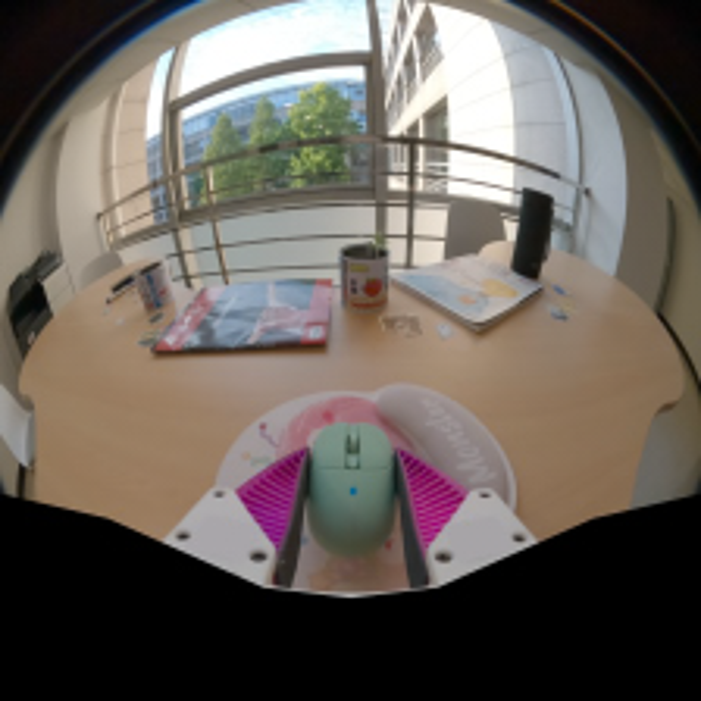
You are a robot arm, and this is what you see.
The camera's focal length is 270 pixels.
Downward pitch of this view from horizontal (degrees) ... 39°
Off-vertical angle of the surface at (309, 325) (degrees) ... 88°
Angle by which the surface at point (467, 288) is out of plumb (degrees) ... 90°
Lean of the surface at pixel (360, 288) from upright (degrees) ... 5°
